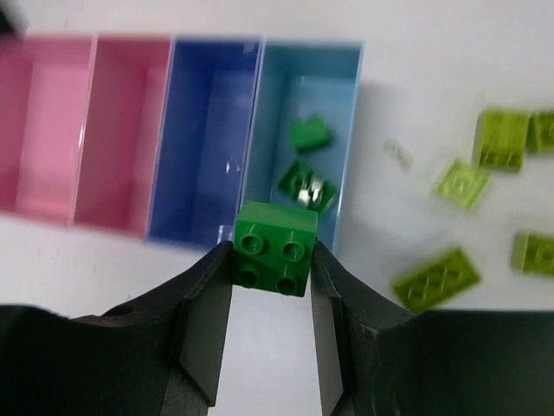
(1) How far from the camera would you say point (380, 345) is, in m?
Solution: 0.04
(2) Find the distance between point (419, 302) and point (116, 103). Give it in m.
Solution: 0.32
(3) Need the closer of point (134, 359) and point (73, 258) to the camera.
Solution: point (134, 359)
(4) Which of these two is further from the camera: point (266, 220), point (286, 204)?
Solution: point (286, 204)
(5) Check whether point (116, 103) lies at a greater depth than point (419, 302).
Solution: yes
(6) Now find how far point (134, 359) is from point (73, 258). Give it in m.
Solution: 0.38
